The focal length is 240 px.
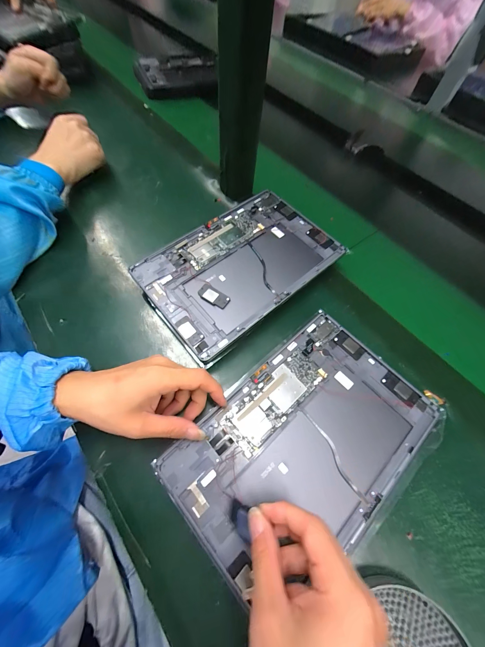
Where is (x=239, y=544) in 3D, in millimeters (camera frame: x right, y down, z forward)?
(-2, 191, 212)

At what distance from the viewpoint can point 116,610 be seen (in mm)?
278

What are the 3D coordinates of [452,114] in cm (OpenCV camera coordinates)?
(58.1, -57.8, 67.7)

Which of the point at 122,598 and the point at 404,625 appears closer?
the point at 404,625

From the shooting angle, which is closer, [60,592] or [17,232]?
[60,592]

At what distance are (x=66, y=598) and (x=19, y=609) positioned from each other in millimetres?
41

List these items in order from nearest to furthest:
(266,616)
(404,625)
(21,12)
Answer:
(266,616), (404,625), (21,12)

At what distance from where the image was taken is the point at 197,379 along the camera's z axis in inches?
8.77

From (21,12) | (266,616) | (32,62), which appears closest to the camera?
(266,616)

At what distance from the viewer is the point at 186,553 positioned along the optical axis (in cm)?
22.1

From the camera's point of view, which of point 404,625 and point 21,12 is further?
point 21,12

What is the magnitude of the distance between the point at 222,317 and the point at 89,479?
342 mm

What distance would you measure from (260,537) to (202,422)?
10.6 centimetres

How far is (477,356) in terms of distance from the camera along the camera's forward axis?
17.22 inches

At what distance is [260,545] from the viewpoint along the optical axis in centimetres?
16.8

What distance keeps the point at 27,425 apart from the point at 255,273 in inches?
10.89

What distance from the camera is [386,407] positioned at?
26.8 cm

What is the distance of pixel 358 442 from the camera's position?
0.253 meters

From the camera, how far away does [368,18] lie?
919mm

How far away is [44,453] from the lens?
15.90 inches

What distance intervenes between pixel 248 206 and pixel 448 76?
0.699m

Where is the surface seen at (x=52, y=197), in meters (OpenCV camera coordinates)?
(-0.270, -0.179, 0.348)

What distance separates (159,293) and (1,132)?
53.8cm
